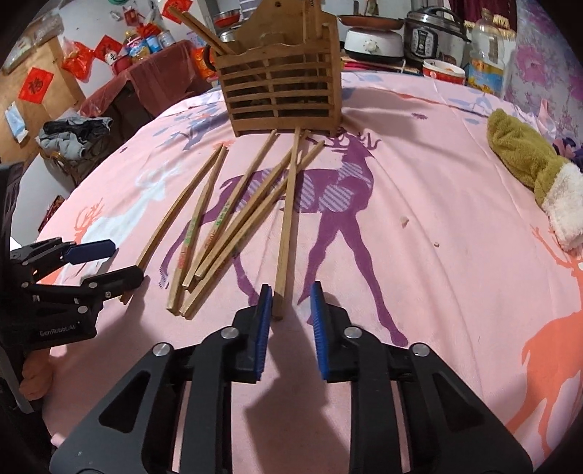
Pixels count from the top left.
Prompt: dist the holder located at column 281, row 88 to the spot at pixel column 282, row 206?
Response: 15.3 centimetres

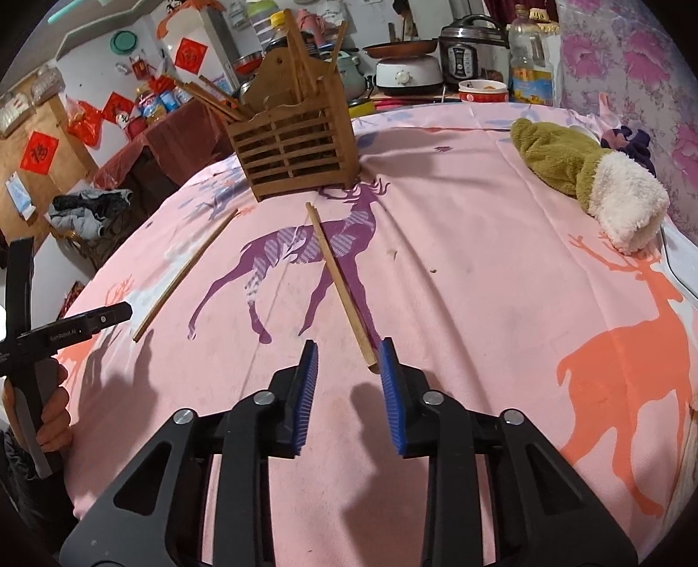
Prompt: dist the holder located at column 295, row 148 to the spot at pixel column 461, row 94?
Response: 45.1 centimetres

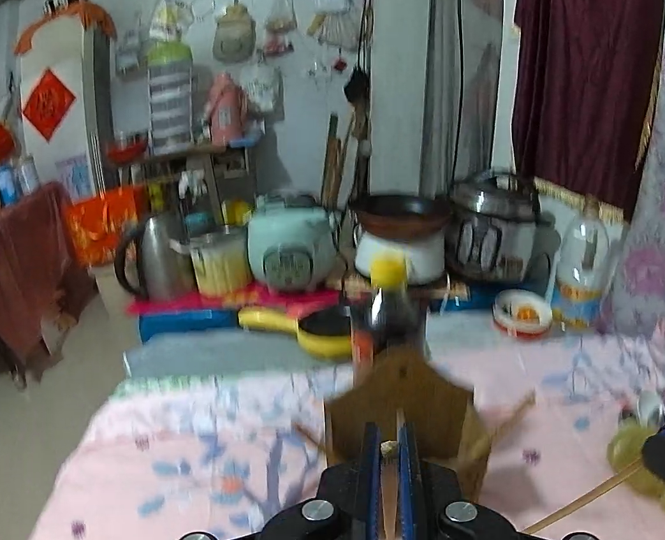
Prompt: dist the wooden holder located at column 407, row 406 to the spot at pixel column 630, row 414?
Response: 37.3 centimetres

